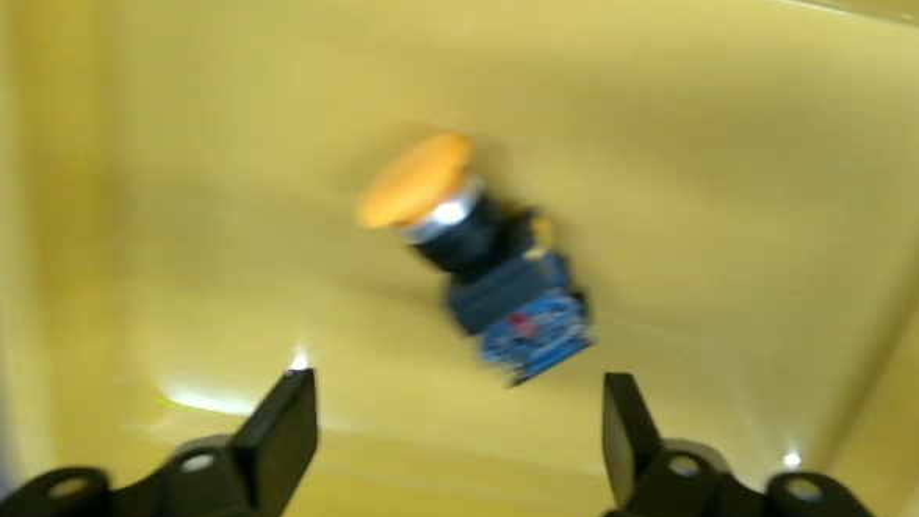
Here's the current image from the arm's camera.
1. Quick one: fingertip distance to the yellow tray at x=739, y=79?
5.0 inches
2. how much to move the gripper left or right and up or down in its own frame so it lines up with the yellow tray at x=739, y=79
3.3 inches right, 3.4 inches up
